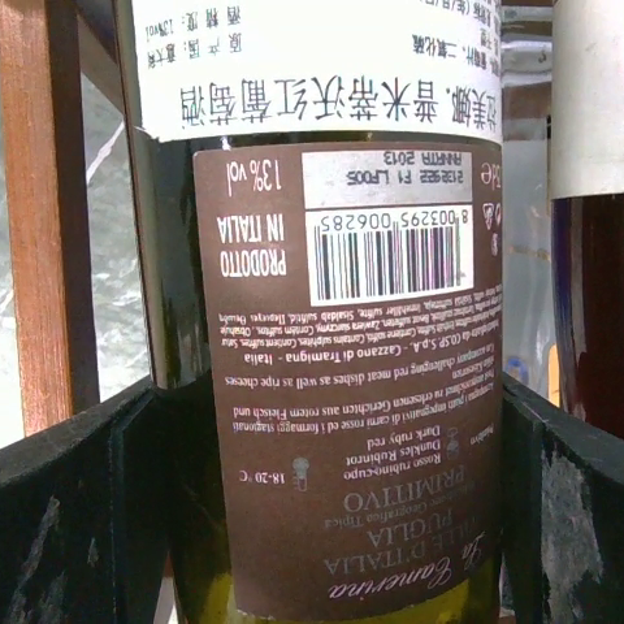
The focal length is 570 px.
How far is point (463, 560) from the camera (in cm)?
10.4
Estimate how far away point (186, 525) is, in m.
0.104
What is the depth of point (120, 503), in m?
0.097
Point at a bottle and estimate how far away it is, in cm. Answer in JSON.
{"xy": [316, 107], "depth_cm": 8.3}
